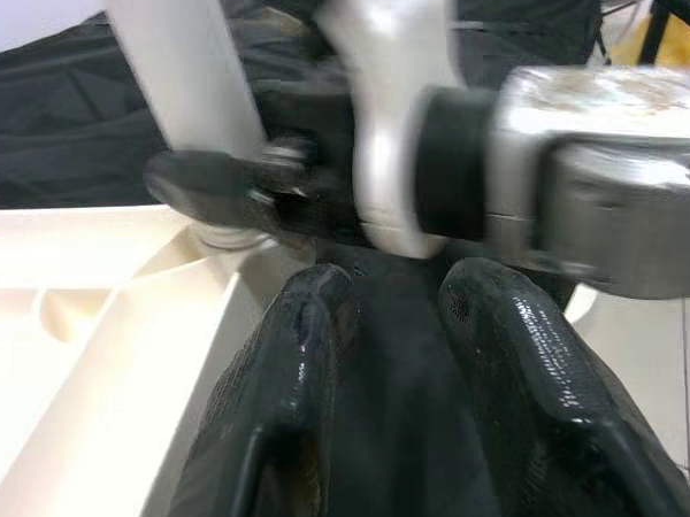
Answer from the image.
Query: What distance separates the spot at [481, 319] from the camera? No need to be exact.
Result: ~0.08m.
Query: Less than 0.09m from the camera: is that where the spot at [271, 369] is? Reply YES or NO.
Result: YES.
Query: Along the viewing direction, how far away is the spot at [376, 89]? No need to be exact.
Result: ~0.11m.
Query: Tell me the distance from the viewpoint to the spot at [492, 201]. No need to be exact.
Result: ~0.11m.
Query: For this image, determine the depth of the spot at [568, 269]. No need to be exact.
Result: ~0.11m.
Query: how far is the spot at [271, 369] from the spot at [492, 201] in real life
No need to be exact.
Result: ~0.07m.
